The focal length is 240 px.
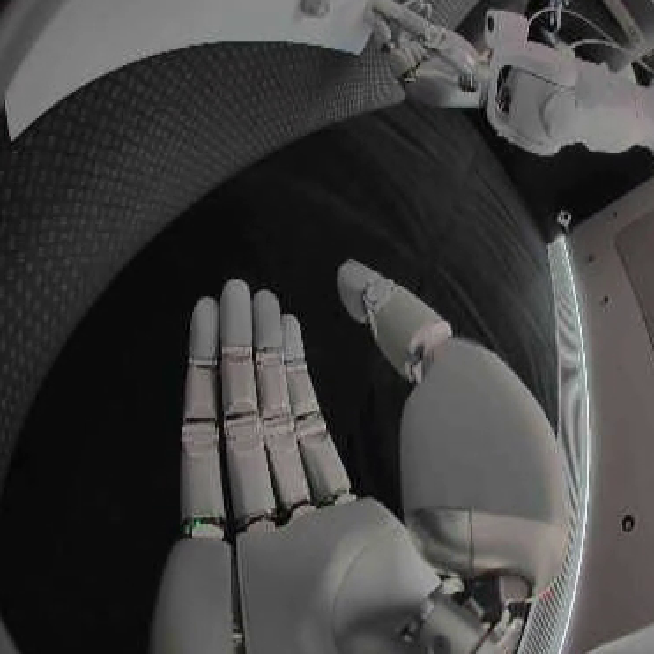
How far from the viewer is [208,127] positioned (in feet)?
0.630

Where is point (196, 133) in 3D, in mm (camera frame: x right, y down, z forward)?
(-125, -147, 184)

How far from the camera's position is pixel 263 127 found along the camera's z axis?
0.262m

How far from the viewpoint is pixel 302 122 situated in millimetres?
323

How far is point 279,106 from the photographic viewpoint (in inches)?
10.08

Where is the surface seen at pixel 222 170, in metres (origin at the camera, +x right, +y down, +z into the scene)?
(-0.127, -0.152, 0.255)

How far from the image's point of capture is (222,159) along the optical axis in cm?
24.2

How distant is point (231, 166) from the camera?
0.265 meters

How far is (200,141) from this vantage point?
7.68 inches

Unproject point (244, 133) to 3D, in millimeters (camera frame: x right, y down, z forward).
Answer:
(-99, -181, 241)

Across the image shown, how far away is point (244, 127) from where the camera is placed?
0.235 meters

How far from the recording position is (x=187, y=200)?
23.4cm
